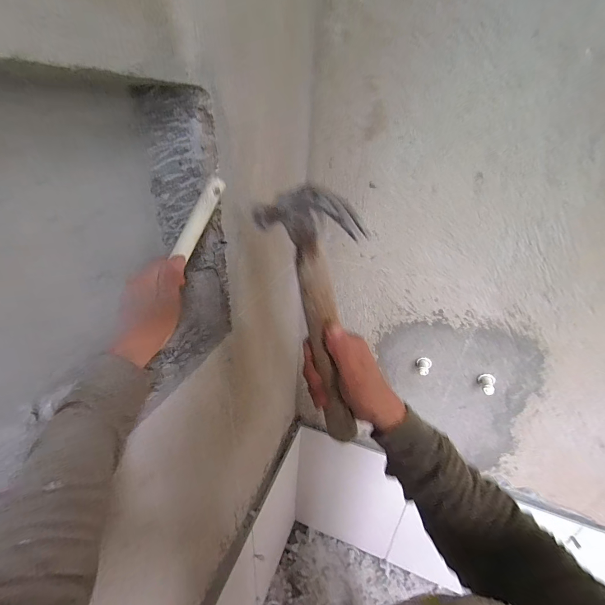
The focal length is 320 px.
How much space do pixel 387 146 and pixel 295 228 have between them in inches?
16.44

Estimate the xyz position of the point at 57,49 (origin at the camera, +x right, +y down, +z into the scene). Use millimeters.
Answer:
(-167, -172, 219)

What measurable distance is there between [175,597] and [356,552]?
99.0cm

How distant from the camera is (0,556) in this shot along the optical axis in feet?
0.667

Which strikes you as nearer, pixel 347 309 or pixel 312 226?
pixel 312 226

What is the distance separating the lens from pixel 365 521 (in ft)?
4.386

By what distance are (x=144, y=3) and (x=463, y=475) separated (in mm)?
537

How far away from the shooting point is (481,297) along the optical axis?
0.688 meters

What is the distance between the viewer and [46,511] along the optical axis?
0.229m

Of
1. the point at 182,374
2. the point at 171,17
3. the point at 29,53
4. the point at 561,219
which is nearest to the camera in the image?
the point at 29,53

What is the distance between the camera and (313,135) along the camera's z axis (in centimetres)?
66.8

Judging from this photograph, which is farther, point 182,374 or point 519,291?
point 519,291

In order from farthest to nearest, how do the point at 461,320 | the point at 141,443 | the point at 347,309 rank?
1. the point at 347,309
2. the point at 461,320
3. the point at 141,443

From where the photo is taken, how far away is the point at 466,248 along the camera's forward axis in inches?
25.68

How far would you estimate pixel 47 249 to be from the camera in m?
0.322

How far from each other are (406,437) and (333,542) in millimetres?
1279

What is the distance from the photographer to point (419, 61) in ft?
1.781

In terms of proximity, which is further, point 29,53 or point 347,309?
point 347,309

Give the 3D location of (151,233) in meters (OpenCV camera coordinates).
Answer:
(-0.206, -0.094, 0.440)

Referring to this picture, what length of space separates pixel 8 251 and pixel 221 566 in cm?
76.7

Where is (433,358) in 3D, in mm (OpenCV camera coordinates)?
(323, 139, 793)

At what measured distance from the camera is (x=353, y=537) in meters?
1.330

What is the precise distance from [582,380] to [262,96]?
33.51 inches
